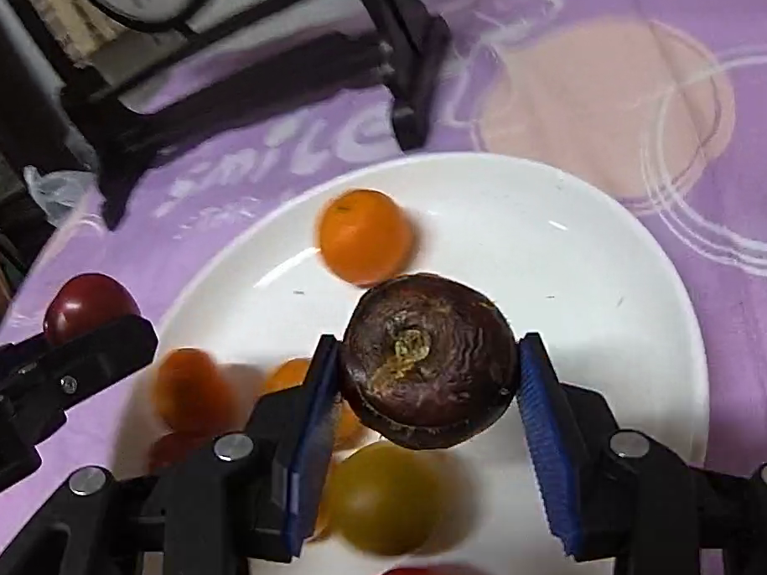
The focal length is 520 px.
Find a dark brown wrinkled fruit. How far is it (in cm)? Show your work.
Location: (429, 359)
Edges: (348, 323), (510, 404)
Size in pixels = sqrt((510 - 348)^2 + (404 - 323)^2) = 181 px
True size: about 4.0 cm
Distance from the camera = focal length * true size / size in pixels = 520 * 4.0 / 181 = 11.5 cm
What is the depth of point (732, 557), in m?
0.06
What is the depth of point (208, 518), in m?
0.06
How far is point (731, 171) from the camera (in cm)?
20.2
